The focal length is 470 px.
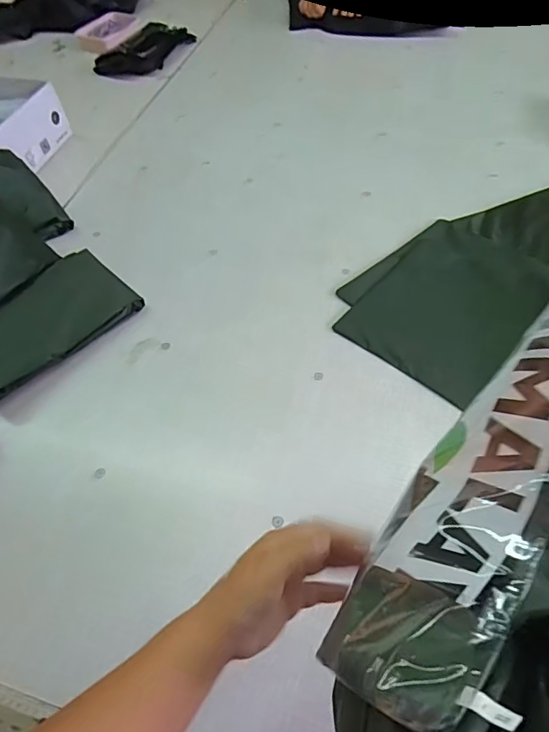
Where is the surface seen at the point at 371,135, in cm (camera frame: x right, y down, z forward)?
(22.2, -52.9, 108.0)

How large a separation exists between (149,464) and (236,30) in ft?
4.951

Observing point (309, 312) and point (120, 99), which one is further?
point (120, 99)

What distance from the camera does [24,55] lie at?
152.6 cm

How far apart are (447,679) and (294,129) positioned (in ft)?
3.811

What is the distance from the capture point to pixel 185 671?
316mm

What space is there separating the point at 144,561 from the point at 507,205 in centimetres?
84.2

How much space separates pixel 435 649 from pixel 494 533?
0.072m

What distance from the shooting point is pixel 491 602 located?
0.799 feet

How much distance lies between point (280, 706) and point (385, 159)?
978 mm

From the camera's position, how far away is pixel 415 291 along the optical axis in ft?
2.477

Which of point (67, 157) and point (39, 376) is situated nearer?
point (39, 376)

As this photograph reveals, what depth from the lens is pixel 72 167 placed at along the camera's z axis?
3.584 feet

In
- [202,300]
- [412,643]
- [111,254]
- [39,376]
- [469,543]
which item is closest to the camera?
[412,643]

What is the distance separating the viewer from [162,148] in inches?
42.94

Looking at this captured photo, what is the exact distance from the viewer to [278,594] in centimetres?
34.5

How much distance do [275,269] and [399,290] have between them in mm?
223

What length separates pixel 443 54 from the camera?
4.222ft

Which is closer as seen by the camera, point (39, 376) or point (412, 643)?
point (412, 643)

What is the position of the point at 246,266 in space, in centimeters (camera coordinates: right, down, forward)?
(-5.2, -18.1, 85.3)

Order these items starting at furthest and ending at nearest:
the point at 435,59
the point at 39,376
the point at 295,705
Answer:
the point at 435,59 → the point at 39,376 → the point at 295,705

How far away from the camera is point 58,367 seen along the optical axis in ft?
2.334

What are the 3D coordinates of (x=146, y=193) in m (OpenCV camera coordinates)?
(-0.270, -0.364, 0.990)
